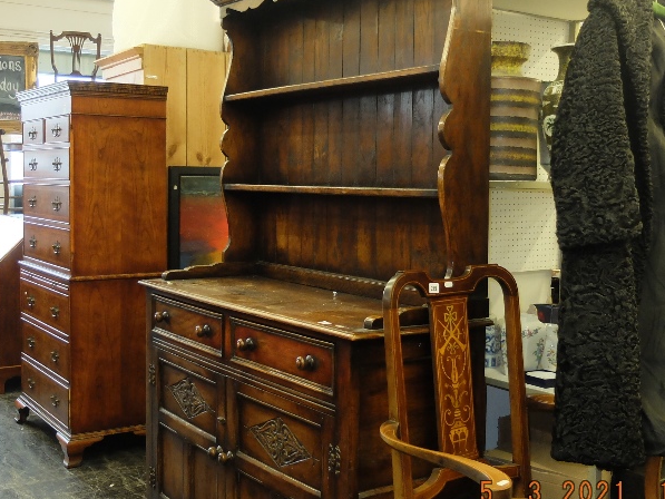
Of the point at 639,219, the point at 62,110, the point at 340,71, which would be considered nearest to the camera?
the point at 639,219

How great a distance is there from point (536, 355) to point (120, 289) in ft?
6.84

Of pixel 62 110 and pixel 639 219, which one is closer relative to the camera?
pixel 639 219

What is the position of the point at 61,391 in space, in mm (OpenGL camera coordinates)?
(-1271, -667, -3765)

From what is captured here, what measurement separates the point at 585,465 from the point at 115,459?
97.5 inches

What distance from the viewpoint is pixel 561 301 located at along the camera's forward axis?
1.90m

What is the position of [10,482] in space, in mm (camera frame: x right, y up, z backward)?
(-1388, -1007, -3451)

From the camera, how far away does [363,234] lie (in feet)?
8.71

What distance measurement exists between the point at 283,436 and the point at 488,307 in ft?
2.16

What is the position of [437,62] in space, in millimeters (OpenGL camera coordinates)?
(303, 543, -2379)

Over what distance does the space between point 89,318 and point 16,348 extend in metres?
1.40

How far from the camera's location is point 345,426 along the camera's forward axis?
1.99m

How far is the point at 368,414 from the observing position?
202 centimetres

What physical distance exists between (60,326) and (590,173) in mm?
2731

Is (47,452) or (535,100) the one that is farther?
(47,452)

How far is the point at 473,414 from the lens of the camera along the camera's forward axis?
2057 mm

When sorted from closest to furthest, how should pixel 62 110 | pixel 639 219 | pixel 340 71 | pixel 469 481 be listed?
pixel 639 219, pixel 469 481, pixel 340 71, pixel 62 110

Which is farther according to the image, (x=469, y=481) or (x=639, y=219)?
(x=469, y=481)

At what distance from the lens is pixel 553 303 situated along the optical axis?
2.71 m

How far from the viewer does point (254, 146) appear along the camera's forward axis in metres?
3.07

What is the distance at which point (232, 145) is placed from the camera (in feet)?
9.82

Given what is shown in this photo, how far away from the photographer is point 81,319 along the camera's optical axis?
3672 millimetres

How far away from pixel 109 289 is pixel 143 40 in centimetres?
125
